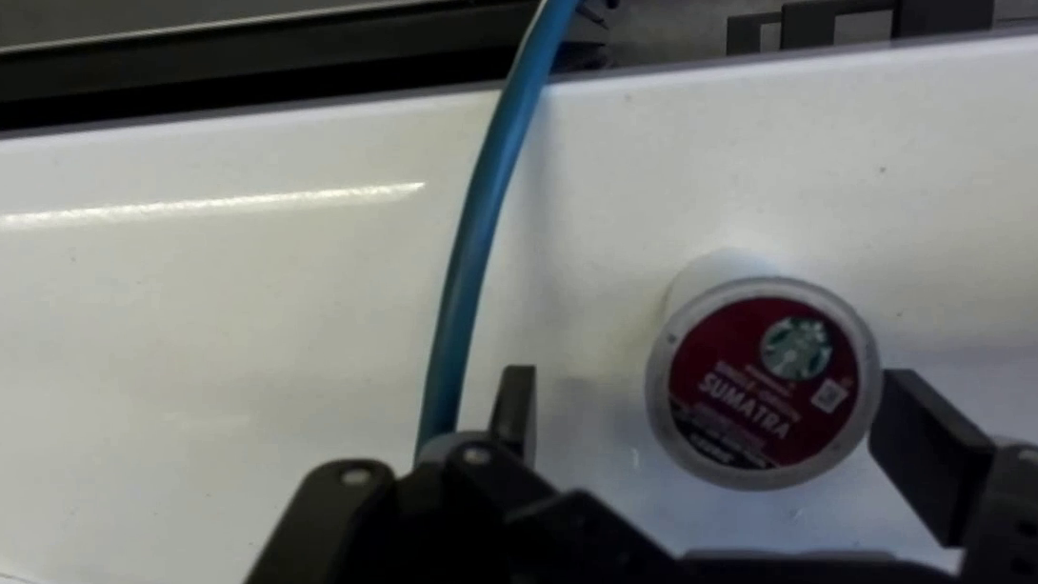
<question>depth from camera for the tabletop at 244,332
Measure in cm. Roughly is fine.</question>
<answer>The tabletop at 244,332 sits about 20 centimeters away.</answer>
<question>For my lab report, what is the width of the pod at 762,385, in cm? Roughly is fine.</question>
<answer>5 centimeters</answer>
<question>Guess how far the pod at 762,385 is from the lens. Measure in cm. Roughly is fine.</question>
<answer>Roughly 15 centimeters from the viewpoint.</answer>
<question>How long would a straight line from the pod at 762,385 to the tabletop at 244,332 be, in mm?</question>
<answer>Roughly 144 millimeters.</answer>
